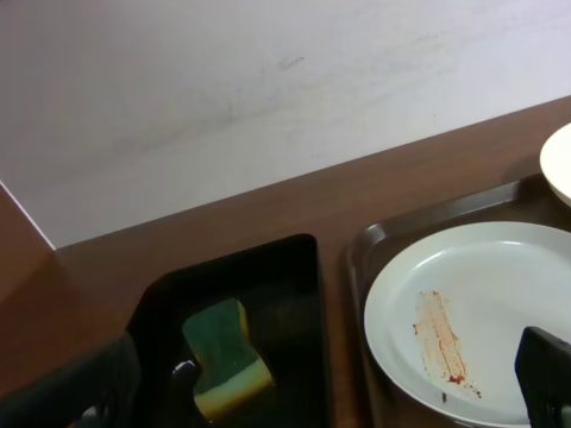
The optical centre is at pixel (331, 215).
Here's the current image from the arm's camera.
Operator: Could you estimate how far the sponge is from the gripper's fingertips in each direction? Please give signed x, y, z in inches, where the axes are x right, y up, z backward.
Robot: (-2.8, -3.6, -7.7)
